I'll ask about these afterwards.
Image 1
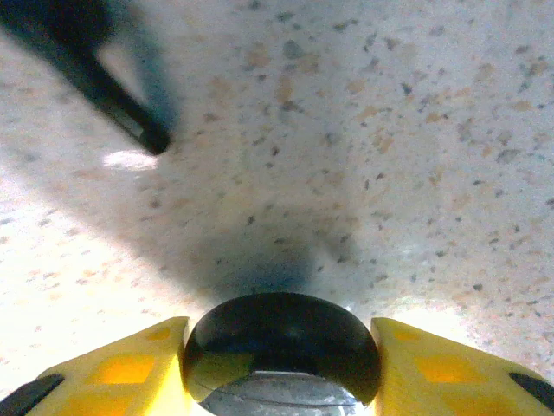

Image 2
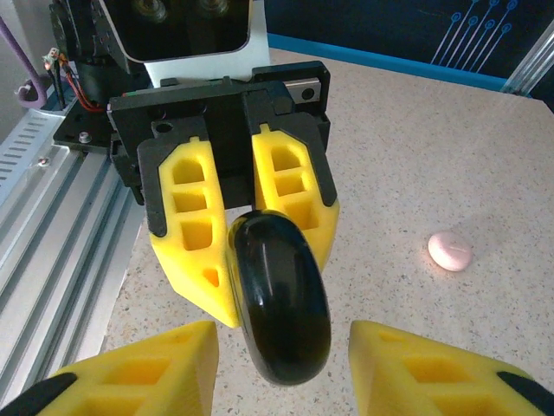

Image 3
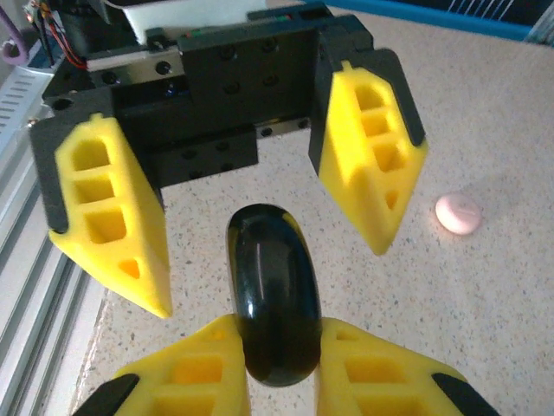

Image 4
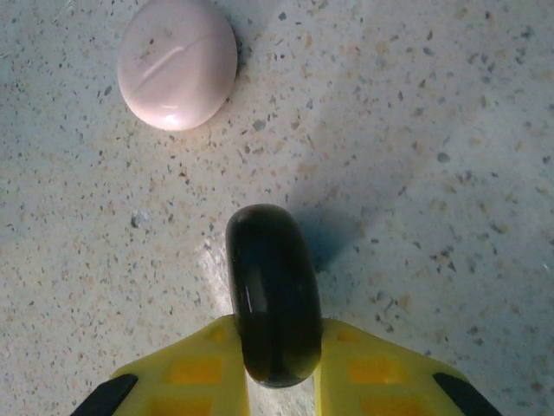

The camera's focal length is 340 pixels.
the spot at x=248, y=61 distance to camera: 0.126 metres.
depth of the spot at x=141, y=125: 0.150 metres.
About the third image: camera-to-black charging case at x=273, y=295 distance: 0.074 metres.
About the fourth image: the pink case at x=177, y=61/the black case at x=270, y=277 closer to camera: The black case.
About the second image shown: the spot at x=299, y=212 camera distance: 0.120 metres.
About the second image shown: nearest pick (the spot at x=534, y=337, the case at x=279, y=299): The case at x=279, y=299.
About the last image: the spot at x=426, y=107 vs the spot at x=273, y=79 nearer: The spot at x=426, y=107.
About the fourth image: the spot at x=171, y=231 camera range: 0.142 metres.
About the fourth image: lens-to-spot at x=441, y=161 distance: 0.098 metres.
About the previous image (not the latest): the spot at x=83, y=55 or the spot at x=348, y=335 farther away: The spot at x=83, y=55.
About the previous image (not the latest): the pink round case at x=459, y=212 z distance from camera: 0.356 metres.
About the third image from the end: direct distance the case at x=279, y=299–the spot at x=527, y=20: 0.867 metres.
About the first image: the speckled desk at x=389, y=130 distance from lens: 0.063 metres.
